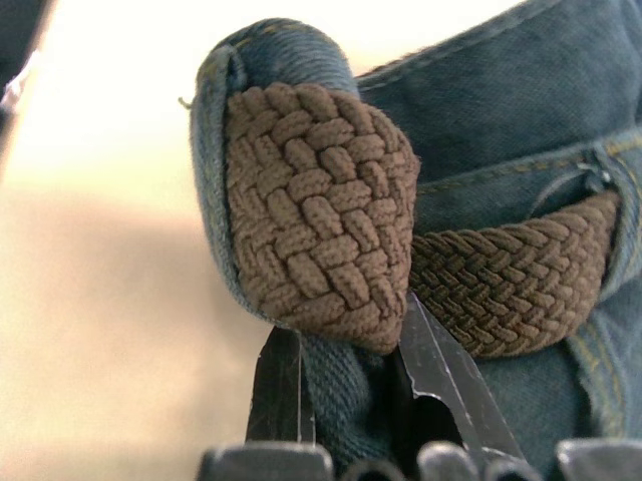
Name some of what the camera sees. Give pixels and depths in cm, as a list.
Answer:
- braided belt (321, 251): 5.8 cm

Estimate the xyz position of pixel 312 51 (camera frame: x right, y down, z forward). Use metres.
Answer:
(-0.002, -0.032, 0.065)

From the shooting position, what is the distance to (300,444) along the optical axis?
0.053 meters

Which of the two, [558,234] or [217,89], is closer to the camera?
[217,89]

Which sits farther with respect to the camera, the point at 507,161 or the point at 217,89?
the point at 507,161

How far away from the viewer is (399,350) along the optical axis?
0.217 ft

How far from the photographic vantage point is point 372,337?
0.061m

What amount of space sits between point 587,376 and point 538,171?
0.052 m

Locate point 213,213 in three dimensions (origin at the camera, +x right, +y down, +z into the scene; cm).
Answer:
(-1.8, -0.4, 6.5)

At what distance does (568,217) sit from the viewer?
0.301 feet

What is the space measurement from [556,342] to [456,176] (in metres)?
0.047

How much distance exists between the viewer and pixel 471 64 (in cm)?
10.1

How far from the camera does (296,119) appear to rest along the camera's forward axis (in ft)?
0.197

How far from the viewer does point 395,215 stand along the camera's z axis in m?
0.064

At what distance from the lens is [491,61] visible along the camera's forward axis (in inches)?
3.97

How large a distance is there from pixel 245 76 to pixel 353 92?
0.72 inches

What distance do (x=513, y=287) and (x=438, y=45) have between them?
0.209ft

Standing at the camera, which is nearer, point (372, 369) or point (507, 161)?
point (372, 369)
